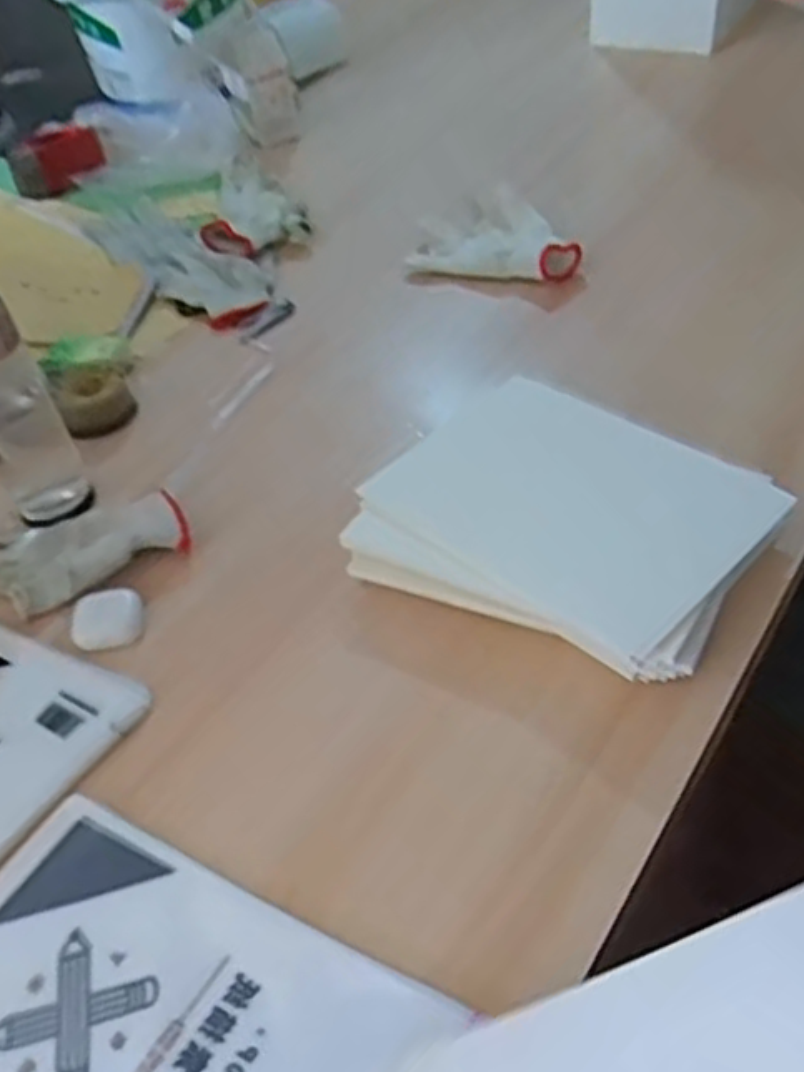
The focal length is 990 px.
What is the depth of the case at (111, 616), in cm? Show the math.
Opposite edges: (70, 620), (145, 620)
Actual span ≈ 5.5 cm
Span in the image = 145 - 70 = 75 px
Depth = focal length * actual span / span in the image = 990 * 5.5 / 75 = 72.6 cm
